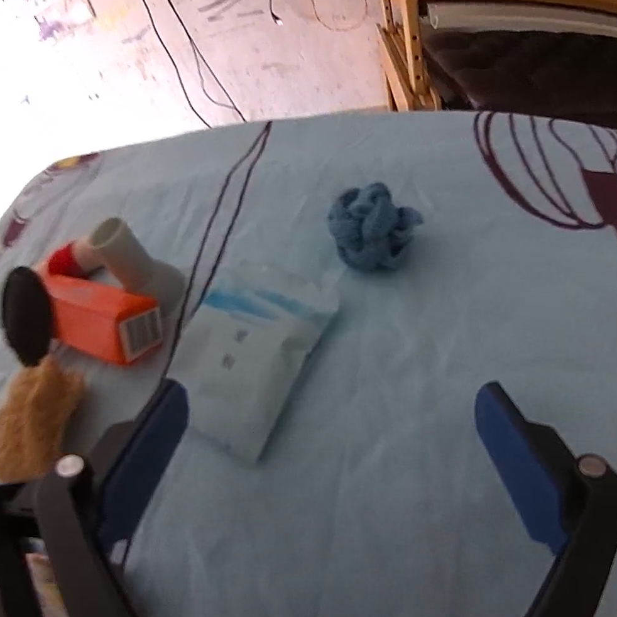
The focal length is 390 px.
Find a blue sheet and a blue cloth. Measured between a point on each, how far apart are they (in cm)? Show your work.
Blue sheet: at (367, 566), depth: about 9.7 cm
Blue cloth: at (371, 231), depth: about 14.5 cm
Gap in the image plane: about 10.8 cm
Depth gap = 14.5 - 9.7 = 4.8 cm
Distance = sqrt(gap in the image plane^2 + depth gap^2) = sqrt(10.8^2 + 4.8^2) = 11.8 cm
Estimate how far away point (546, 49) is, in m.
0.80
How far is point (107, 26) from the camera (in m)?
1.06
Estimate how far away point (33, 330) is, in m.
0.15
